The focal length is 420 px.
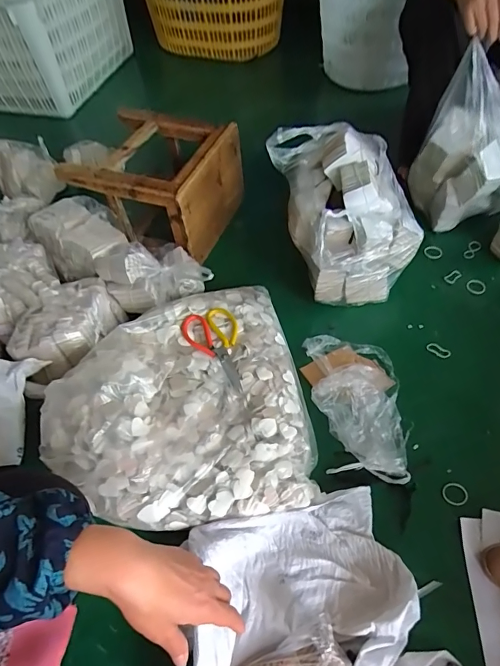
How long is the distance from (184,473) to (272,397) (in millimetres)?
212

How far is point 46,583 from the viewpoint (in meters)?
0.30

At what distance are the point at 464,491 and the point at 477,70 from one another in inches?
36.17

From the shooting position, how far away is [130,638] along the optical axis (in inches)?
24.31

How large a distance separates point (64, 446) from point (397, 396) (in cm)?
65.0

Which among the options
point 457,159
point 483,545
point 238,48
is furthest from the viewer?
point 238,48

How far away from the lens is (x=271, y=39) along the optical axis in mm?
2369

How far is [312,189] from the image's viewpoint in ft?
3.55

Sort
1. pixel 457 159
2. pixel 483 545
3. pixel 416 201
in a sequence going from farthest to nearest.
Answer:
pixel 416 201
pixel 457 159
pixel 483 545

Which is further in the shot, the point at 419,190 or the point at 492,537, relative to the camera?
the point at 419,190

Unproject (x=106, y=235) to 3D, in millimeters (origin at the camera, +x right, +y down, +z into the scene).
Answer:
(-341, -216, 1095)

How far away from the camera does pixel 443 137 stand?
1.13m

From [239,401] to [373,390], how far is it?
27.9 centimetres

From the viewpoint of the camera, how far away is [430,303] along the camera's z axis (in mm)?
1056

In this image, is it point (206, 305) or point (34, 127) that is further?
point (34, 127)

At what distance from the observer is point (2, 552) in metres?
0.31

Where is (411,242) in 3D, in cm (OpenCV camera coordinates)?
(36.9, -18.9, 99.3)

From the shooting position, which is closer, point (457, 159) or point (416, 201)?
point (457, 159)

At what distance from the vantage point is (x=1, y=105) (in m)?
1.97

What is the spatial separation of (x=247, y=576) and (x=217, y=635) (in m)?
0.11

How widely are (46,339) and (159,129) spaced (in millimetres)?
708

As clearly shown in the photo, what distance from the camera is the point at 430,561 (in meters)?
0.64

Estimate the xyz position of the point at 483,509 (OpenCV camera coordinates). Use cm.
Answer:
(42.5, 32.4, 70.0)
